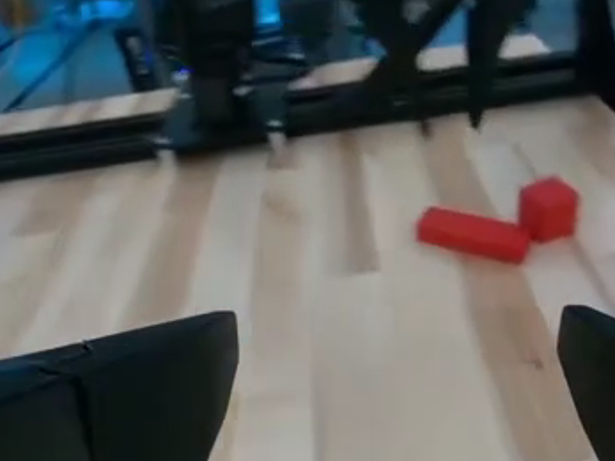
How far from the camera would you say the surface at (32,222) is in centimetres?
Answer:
roughly 51.6 centimeters
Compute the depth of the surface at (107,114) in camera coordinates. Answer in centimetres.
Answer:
roughly 67.3 centimeters
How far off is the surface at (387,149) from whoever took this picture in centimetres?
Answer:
roughly 51.6 centimeters
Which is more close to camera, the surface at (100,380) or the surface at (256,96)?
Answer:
the surface at (100,380)
